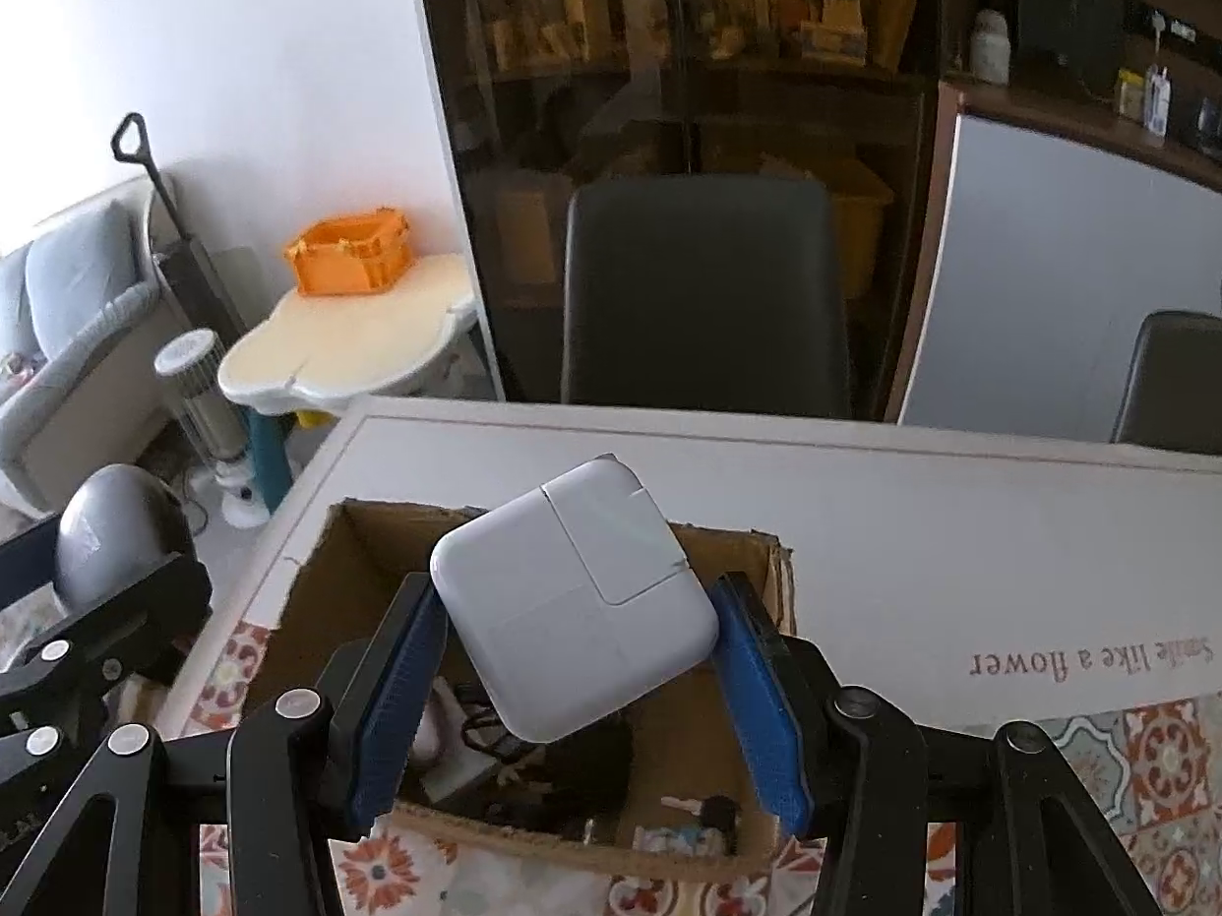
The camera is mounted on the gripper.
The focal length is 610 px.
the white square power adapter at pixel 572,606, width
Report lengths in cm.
4.2

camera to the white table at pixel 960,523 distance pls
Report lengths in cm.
42.3

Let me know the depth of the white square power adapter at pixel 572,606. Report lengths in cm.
10.1

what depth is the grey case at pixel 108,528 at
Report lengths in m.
0.127

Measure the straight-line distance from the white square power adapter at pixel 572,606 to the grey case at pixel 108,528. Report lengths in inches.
5.0

